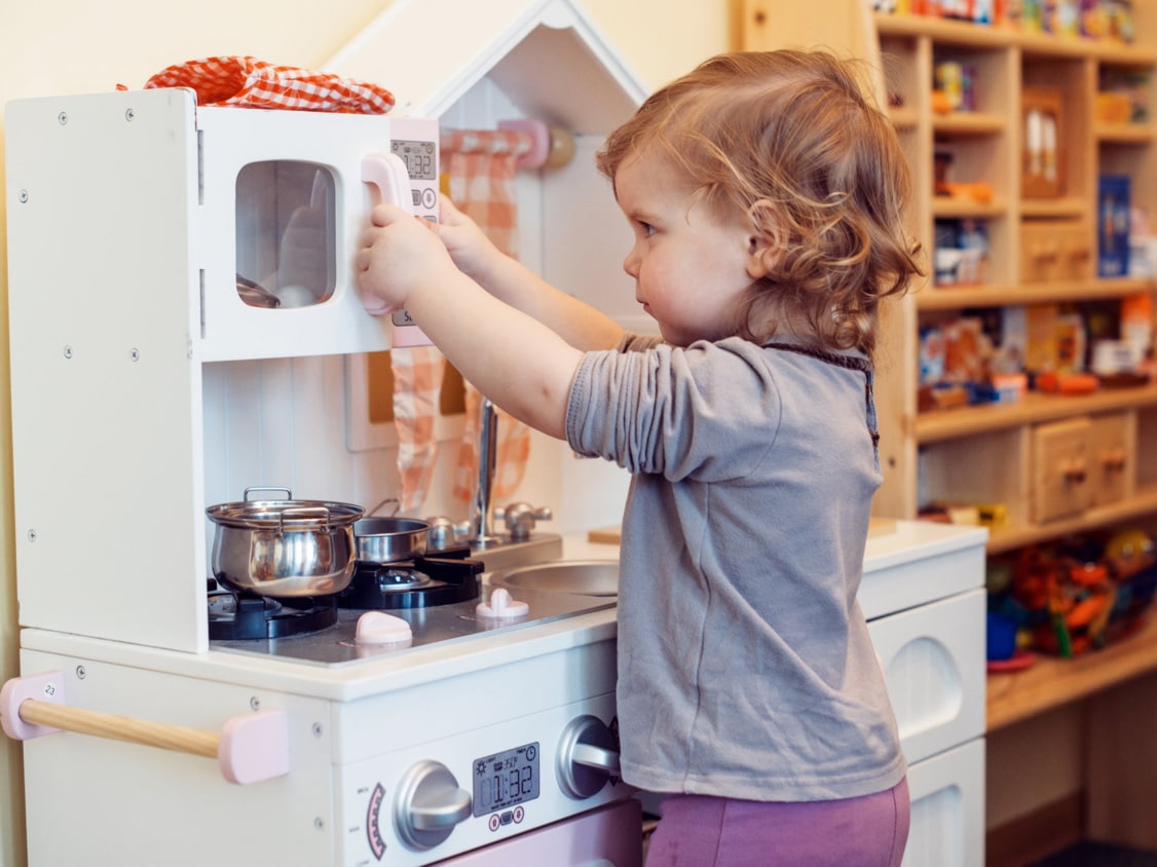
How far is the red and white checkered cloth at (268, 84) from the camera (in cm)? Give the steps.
Edges: (145, 83), (393, 97)
True size: about 21.1 cm
Size in pixels = sqrt((393 - 145)^2 + (97 - 83)^2) = 248 px
Focal length: about 1480 px
Depth = focal length * true size / size in pixels = 1480 * 21.1 / 248 = 125.9 cm
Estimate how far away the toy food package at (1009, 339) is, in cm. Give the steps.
Edges: (1014, 306), (1007, 372)
True size: about 12.5 cm
Size in pixels = sqrt((1014 - 1007)^2 + (372 - 306)^2) = 66 px
Depth = focal length * true size / size in pixels = 1480 * 12.5 / 66 = 280.3 cm
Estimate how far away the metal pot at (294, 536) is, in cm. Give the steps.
Edges: (205, 513), (363, 513)
True size: about 13.0 cm
Size in pixels = 363 - 205 = 158 px
Depth = focal length * true size / size in pixels = 1480 * 13.0 / 158 = 121.8 cm
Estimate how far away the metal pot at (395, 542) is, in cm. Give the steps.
Edges: (355, 538), (427, 538)
True size: about 6.9 cm
Size in pixels = 427 - 355 = 72 px
Depth = focal length * true size / size in pixels = 1480 * 6.9 / 72 = 141.8 cm
